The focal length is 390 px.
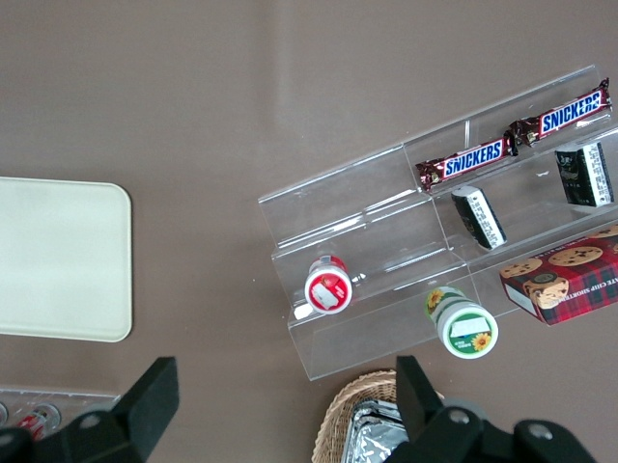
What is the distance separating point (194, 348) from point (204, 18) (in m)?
0.499

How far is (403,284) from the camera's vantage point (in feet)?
1.886

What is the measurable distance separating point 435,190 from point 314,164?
178 millimetres

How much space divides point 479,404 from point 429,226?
301mm

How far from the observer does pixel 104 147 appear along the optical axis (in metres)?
0.585

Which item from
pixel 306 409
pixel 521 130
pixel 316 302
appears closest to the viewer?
pixel 316 302

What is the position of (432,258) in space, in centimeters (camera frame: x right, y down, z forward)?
(17.6, 4.4, 57.7)

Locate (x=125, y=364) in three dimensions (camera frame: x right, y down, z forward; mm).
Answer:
(-312, 223, 633)

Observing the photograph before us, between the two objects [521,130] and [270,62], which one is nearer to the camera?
[521,130]

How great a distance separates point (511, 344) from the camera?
0.593m

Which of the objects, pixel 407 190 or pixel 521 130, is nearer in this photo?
pixel 521 130

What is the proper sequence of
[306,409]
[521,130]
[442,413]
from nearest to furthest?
[442,413], [521,130], [306,409]

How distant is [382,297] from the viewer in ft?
1.946

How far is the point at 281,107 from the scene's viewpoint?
0.561m

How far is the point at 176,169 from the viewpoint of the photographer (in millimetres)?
583

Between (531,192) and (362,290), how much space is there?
28.6 centimetres

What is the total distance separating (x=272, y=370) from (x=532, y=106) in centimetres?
55.7

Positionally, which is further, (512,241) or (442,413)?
(512,241)

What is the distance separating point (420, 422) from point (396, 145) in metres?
0.490

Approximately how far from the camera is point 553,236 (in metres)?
0.534

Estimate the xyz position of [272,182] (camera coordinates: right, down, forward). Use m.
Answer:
(-0.063, -0.069, 0.577)

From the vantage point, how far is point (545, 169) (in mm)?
555

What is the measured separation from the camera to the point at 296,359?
0.616 metres
